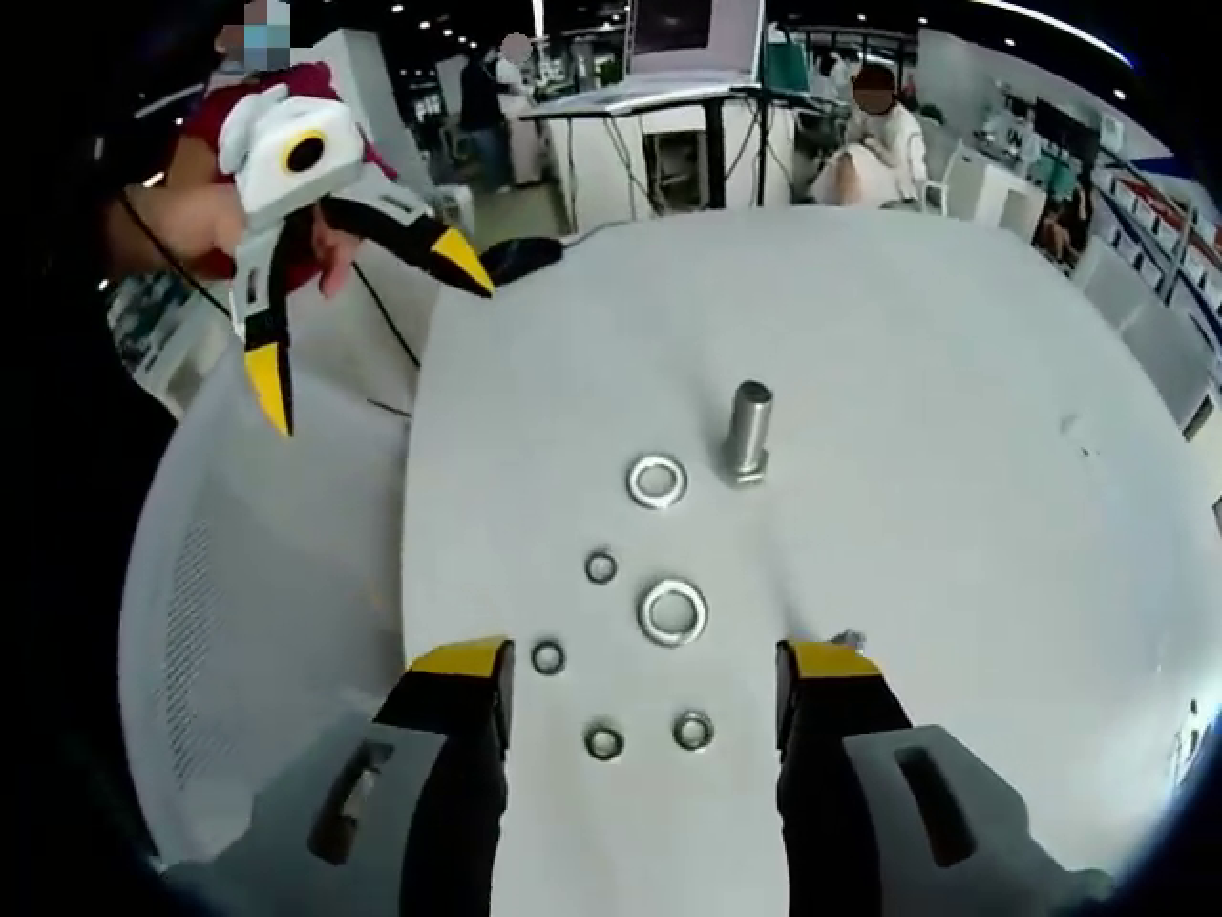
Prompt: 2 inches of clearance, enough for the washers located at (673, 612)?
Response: yep

